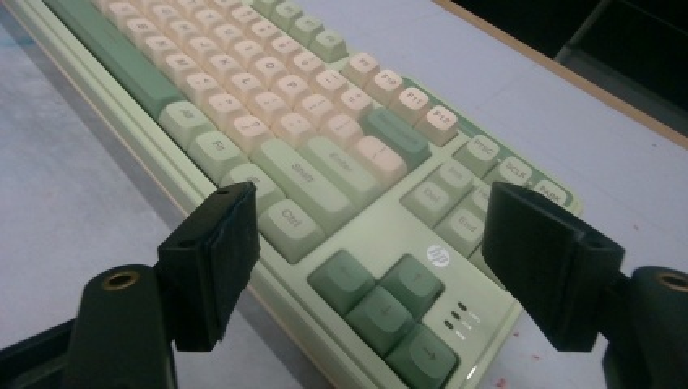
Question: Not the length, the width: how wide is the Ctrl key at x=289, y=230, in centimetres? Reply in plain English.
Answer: Somewhere near 2.2 cm.

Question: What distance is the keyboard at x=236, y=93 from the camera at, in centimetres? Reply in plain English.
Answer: The depth is 17.7 cm.

